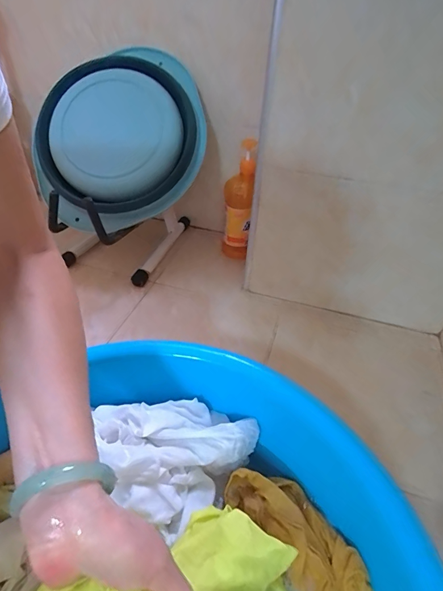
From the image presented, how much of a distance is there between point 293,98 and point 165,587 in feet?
1.93

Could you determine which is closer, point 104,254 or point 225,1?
point 225,1

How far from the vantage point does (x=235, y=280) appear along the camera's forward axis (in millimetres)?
828

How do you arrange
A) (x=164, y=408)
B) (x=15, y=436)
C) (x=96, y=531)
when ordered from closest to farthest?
1. (x=96, y=531)
2. (x=15, y=436)
3. (x=164, y=408)

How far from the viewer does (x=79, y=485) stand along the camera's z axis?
0.751 feet

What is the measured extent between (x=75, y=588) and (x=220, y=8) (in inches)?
34.08

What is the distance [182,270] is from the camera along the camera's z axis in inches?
33.71

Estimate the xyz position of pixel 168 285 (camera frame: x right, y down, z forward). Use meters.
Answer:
(-0.122, -0.023, 0.793)

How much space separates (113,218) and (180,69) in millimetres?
348

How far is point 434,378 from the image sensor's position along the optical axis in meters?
0.61

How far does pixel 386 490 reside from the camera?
0.999 feet

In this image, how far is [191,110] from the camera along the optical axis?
2.320 ft

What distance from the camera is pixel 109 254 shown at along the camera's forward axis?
834 mm

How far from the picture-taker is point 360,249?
2.109ft

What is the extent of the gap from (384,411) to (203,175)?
26.52 inches

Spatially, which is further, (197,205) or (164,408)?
(197,205)

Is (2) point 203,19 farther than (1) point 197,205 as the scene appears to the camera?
No

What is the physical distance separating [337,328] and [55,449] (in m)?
0.61

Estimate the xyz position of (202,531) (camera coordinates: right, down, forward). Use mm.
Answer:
(-18, 218, 319)

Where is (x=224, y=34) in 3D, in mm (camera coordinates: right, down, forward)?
(5, -514, 682)

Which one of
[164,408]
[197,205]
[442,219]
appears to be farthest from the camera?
[197,205]

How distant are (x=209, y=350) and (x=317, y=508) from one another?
0.21m

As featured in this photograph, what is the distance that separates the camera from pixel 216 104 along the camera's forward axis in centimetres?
76.8
